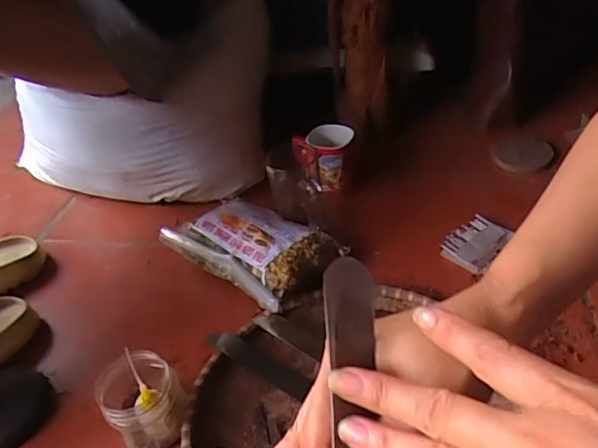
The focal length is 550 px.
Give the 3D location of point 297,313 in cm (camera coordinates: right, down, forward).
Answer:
(-0.1, 11.2, 68.6)

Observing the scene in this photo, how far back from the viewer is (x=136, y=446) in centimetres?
57.2

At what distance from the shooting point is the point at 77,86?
30.19 inches

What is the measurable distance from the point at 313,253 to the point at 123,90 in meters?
0.368

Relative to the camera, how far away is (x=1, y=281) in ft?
2.664

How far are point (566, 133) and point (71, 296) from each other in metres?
0.790

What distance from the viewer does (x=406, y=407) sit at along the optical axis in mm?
215

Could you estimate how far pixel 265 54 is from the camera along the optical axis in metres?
0.983

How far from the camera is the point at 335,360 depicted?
9.26 inches

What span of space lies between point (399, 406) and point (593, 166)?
17.5cm

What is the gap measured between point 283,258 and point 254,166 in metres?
0.255

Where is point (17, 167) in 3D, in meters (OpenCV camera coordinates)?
(-0.552, -0.111, 1.121)

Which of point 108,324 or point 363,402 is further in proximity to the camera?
point 108,324

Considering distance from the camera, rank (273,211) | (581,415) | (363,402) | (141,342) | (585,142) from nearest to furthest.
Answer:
(581,415), (363,402), (585,142), (141,342), (273,211)

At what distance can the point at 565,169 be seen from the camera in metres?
0.298

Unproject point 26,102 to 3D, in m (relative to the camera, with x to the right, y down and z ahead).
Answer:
(-0.457, -0.205, 0.960)

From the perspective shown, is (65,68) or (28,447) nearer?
(28,447)

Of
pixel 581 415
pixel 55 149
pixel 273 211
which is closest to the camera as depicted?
pixel 581 415

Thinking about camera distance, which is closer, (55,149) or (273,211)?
(273,211)

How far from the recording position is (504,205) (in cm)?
84.2

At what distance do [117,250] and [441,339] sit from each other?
2.357 ft

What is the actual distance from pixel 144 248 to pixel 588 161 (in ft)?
2.225

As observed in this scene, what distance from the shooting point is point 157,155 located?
868 millimetres
